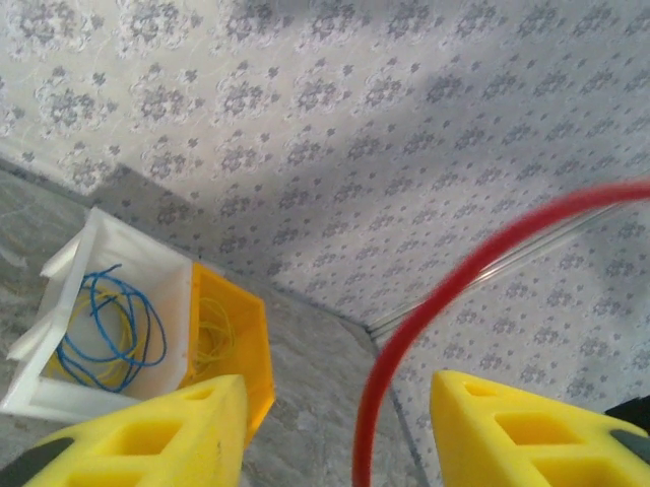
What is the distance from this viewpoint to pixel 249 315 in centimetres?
52.7

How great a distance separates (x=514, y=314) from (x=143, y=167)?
2.660 feet

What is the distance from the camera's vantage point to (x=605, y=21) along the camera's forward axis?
514mm

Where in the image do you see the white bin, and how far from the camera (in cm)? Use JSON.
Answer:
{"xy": [122, 304], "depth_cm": 43.3}

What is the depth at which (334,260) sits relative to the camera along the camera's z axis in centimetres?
76.7

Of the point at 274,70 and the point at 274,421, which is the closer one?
the point at 274,70

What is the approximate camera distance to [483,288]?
3.156ft

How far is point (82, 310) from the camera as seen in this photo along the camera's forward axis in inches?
15.60

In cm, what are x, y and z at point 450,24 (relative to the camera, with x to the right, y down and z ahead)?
(13.9, -25.3, 45.6)

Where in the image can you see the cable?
[406,335]

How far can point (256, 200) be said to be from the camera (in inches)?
23.07

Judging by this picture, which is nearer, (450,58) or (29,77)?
(29,77)

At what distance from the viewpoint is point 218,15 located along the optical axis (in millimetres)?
381

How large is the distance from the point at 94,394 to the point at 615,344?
34.91 inches

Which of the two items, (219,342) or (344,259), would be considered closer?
(219,342)

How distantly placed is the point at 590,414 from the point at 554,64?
611 mm

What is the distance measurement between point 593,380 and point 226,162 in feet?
2.615

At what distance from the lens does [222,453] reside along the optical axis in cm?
7.7

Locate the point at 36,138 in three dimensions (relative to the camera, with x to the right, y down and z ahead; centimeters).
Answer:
(-31.4, -11.3, 42.1)
